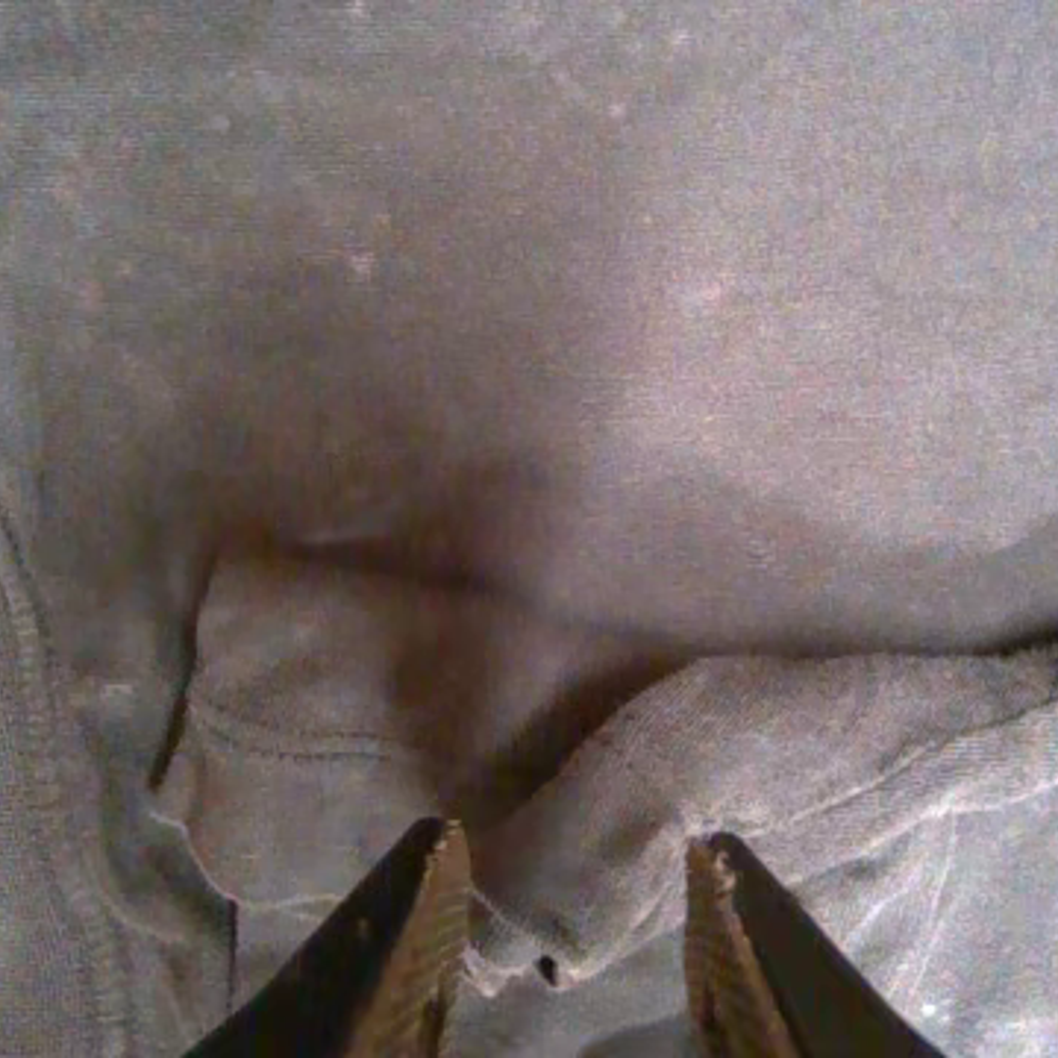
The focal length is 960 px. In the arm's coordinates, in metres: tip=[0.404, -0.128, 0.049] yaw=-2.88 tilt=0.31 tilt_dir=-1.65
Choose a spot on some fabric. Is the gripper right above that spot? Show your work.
Fabric: at (609, 427)
Going straight down, the gripper lands at: (539, 691)
Offset right in the picture ≈ 0.010 m
Offset up in the picture ≈ 0.041 m
Picture right, in the arm's axes = (cos(yaw), sin(yaw)) = (cos(-2.88), sin(-2.88)) = (-0.966, -0.259)
Picture up, in the arm's axes = (-sin(yaw), cos(yaw)) = (0.259, -0.966)
Move = offset right × picture right + offset up × picture up = 0.010 × (-0.966, -0.259) + 0.041 × (0.259, -0.966) = (0.001, -0.042) m
New position = tip + move = (0.404, -0.128) + (0.001, -0.042) = (0.405, -0.170) m
Length of the move = √(0.001² + (-0.042)²) = 0.042 m
Lined up (within 0.02 m)? 0.042 ≥ 0.02, so no
